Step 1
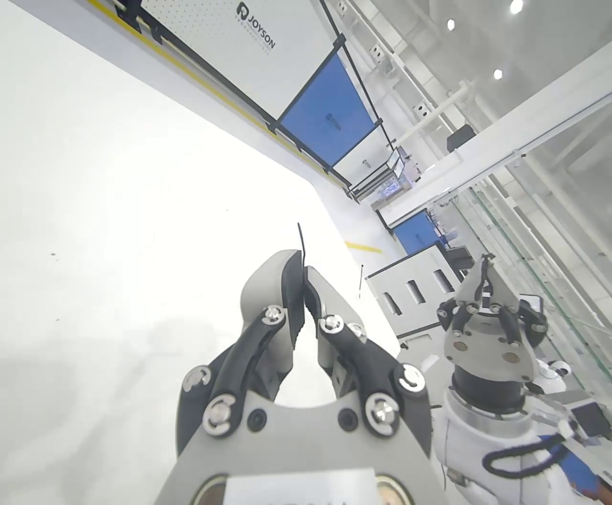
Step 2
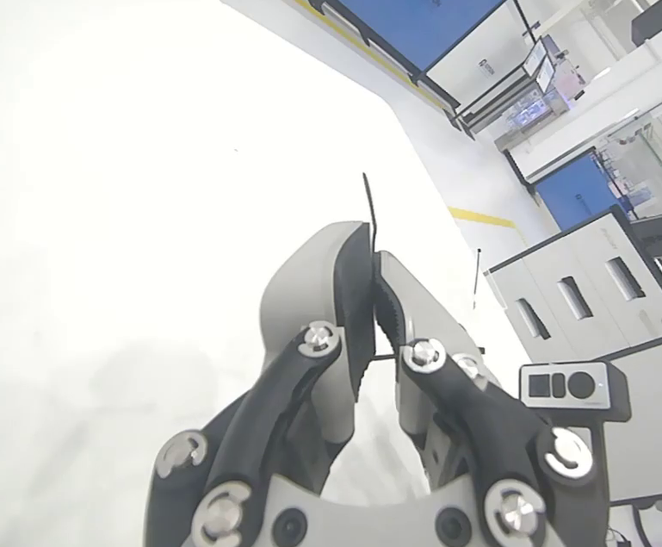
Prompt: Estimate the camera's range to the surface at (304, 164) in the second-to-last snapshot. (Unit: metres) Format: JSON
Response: {"answer_m": 2.8}

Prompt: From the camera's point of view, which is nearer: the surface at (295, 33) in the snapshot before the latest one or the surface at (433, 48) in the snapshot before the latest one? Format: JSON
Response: {"answer": "surface at (295, 33) in the snapshot before the latest one"}

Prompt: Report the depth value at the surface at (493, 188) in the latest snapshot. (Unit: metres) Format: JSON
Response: {"answer_m": 3.3}

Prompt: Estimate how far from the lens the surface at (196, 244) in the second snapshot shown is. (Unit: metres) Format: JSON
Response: {"answer_m": 0.3}

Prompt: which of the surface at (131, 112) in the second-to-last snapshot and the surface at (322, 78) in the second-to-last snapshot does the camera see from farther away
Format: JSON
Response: {"answer": "surface at (322, 78) in the second-to-last snapshot"}

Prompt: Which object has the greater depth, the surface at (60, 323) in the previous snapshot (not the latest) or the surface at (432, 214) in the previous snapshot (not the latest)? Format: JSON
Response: {"answer": "surface at (432, 214) in the previous snapshot (not the latest)"}

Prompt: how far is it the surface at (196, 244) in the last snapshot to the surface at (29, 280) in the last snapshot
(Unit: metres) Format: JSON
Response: {"answer_m": 0.1}

